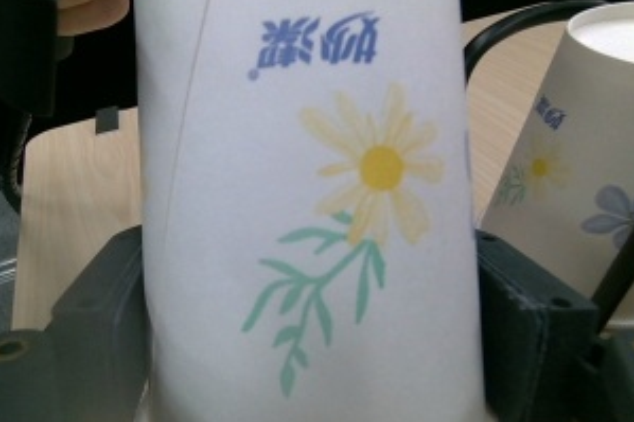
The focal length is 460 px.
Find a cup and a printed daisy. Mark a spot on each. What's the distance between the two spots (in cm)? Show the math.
Cup: at (310, 280), depth ≈ 5.2 cm
Printed daisy: at (380, 147), depth ≈ 5.3 cm
Offset in the image plane ≈ 1.7 cm
Depth offset = 5.3 - 5.2 = 0.1 cm
Distance = √(offset in the image plane² + depth offset²) = √(1.7² + 0.1²) = 1.7 cm
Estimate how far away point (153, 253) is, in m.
0.062
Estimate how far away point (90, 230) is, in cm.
30.2
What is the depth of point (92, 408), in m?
0.061
